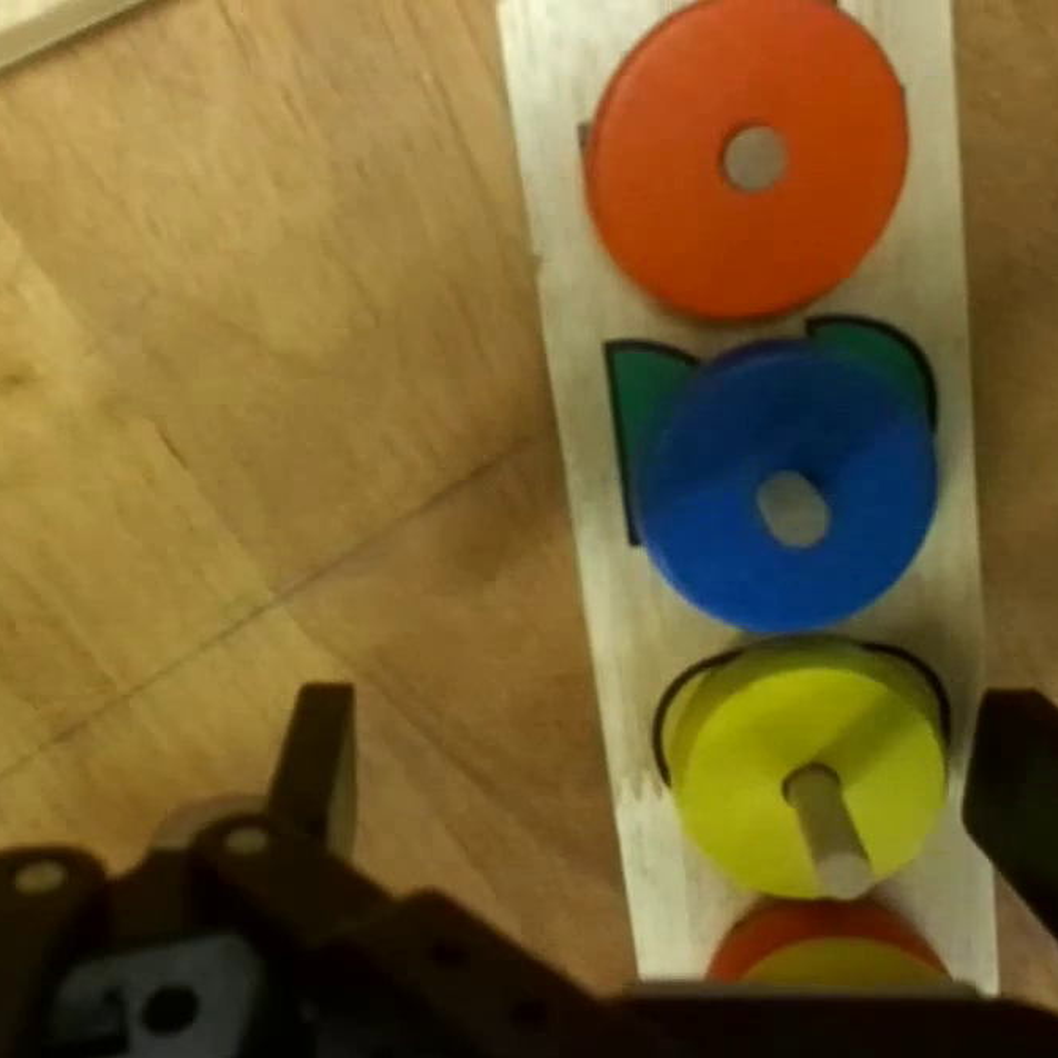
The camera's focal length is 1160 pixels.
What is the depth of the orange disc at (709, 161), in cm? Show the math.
True span ≈ 4.2 cm
Edges: (583, 161), (907, 161)
Span in pixels = 907 − 583 = 324 px
Depth = focal length × true span ÷ span in pixels = 1160 × 4.2 ÷ 324 = 15.0 cm
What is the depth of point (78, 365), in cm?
17.9
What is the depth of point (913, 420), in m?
0.156
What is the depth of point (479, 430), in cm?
17.6
